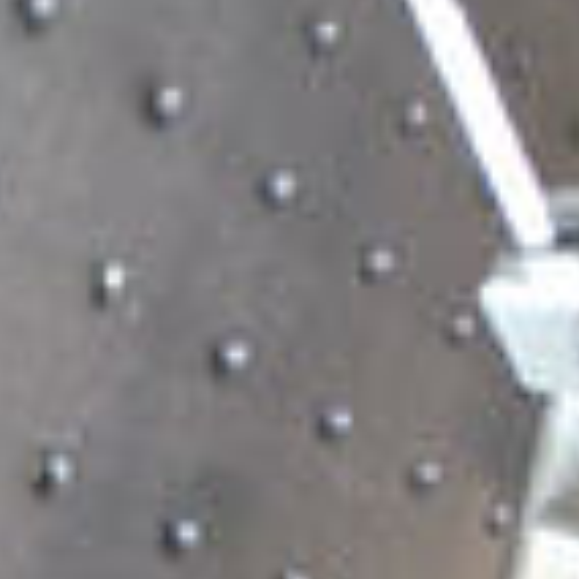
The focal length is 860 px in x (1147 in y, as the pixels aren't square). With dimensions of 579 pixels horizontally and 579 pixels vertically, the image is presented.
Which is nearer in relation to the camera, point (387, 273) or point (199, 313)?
point (199, 313)

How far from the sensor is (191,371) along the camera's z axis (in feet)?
0.474

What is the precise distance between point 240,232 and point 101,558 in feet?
0.159

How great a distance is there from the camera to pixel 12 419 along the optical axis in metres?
0.128

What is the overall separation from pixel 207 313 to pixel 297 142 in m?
0.030

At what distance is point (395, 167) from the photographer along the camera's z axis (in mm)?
169

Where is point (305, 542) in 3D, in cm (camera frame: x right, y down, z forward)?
(0.3, 3.5, 15.7)

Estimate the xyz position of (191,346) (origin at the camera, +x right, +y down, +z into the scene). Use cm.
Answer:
(-1.7, 0.7, 14.5)

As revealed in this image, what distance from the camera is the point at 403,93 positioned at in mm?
170

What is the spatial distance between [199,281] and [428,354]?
0.053 m

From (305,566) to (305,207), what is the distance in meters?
0.050

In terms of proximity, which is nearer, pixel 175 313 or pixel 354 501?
pixel 175 313

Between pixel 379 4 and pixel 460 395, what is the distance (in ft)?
0.209

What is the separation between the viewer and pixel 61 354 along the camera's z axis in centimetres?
13.2

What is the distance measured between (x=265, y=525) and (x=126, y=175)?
0.053 meters

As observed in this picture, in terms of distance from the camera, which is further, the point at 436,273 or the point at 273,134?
the point at 436,273

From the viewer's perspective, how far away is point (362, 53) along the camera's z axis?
0.164 meters

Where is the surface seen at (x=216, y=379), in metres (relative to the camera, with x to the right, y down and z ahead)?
(-0.013, 0.012, 0.148)

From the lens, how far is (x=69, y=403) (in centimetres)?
13.3

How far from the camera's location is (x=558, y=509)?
0.194 meters

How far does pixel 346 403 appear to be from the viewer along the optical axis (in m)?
0.162
